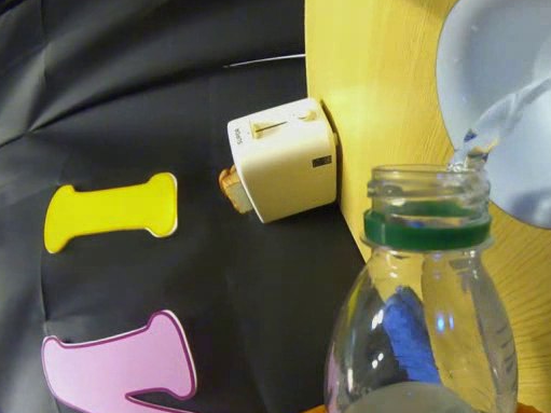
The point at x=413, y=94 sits 10 inches from the camera.
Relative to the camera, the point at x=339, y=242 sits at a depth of 24 inches.
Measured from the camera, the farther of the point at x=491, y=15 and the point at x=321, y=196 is the point at x=321, y=196.
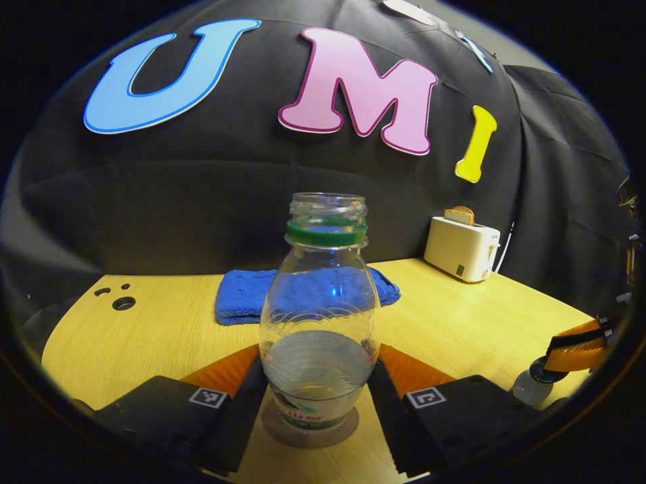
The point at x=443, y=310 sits 14 inches from the camera.
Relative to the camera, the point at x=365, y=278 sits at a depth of 4 inches.
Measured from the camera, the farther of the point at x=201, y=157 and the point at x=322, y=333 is the point at x=201, y=157.
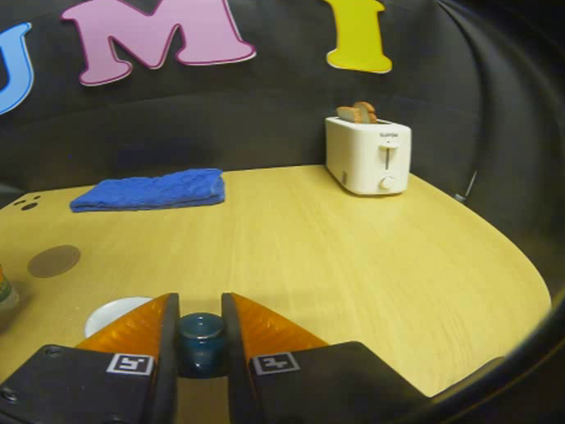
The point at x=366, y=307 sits 9 inches from the camera.
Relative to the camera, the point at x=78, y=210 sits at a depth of 16 inches.
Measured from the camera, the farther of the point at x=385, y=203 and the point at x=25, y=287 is the point at x=385, y=203.
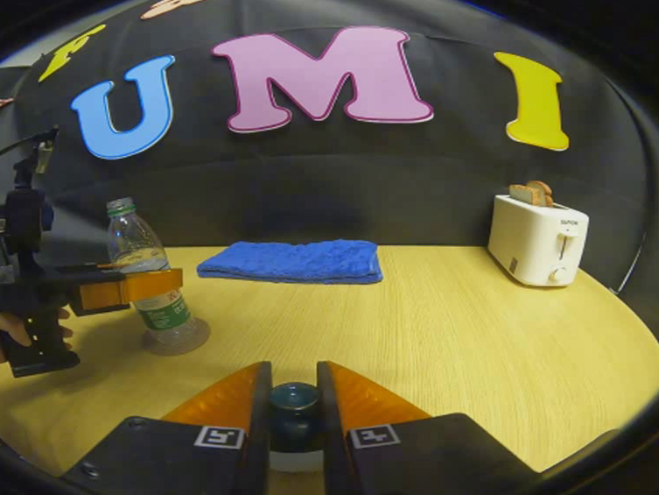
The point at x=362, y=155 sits 18 inches from the camera.
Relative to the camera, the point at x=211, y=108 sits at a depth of 16 inches.
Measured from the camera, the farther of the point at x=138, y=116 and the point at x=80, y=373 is the point at x=138, y=116.
